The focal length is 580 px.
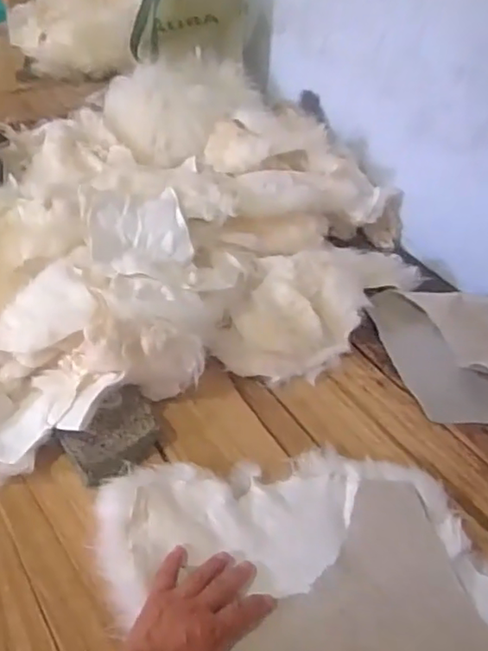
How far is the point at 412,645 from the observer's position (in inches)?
20.97

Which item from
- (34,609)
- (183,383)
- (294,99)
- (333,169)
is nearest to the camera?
(34,609)

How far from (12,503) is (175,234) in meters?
0.456

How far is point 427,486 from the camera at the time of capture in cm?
67.2

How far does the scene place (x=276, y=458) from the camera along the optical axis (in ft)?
2.287

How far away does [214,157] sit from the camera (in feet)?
3.599

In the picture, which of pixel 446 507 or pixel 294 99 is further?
pixel 294 99

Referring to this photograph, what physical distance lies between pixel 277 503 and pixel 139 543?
0.529 ft

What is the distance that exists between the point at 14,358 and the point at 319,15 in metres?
0.891

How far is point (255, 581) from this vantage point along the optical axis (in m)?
0.570

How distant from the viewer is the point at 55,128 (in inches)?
41.35

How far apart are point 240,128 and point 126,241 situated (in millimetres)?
397

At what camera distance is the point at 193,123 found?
1116 mm

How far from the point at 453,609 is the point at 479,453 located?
247 mm

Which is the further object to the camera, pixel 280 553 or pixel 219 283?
pixel 219 283

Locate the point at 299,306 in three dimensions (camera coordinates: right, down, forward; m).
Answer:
(0.076, -0.023, 0.866)

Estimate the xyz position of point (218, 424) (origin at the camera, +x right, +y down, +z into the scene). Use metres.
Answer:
(-0.033, 0.127, 0.734)

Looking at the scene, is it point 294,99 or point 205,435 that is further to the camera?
point 294,99

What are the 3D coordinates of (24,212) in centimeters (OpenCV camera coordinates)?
(-32.2, -16.3, 83.9)

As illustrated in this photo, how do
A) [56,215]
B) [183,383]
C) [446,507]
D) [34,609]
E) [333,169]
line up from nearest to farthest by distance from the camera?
[34,609]
[446,507]
[183,383]
[56,215]
[333,169]

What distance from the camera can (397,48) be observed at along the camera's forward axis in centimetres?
105.0

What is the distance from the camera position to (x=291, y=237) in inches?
40.44

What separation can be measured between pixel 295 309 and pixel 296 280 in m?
0.046
